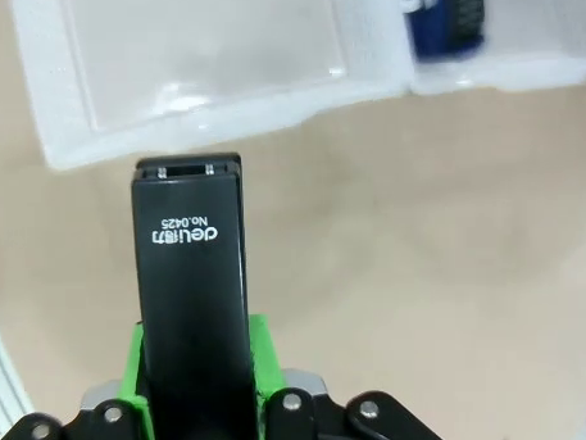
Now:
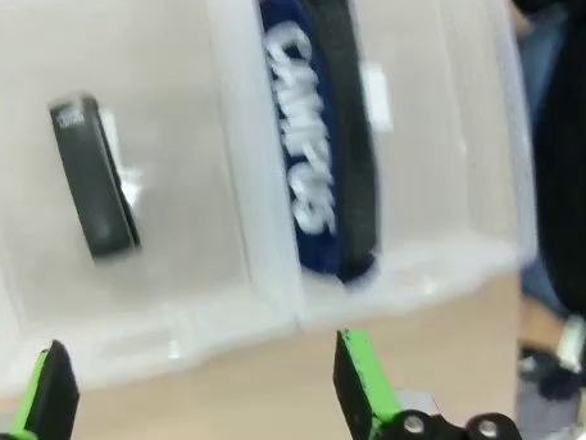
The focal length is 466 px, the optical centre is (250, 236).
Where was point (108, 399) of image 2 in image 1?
hidden
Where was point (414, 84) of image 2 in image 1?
out of view
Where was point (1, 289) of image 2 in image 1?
[69, 73]
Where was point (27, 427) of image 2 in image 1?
on the gripper
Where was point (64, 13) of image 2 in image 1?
out of view
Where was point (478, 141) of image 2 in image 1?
out of view
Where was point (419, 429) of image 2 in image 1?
on the gripper
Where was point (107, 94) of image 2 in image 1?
out of view
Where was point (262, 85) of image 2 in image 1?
out of view
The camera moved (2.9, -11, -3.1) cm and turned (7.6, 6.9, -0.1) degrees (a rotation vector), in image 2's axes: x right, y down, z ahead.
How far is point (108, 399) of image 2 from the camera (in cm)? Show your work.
Match in image 1: hidden, so can't triangulate
Depth by eye: about 35.9 cm
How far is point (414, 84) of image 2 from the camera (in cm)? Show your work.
Match in image 1: out of view, so can't triangulate
Depth by eye: about 36.3 cm
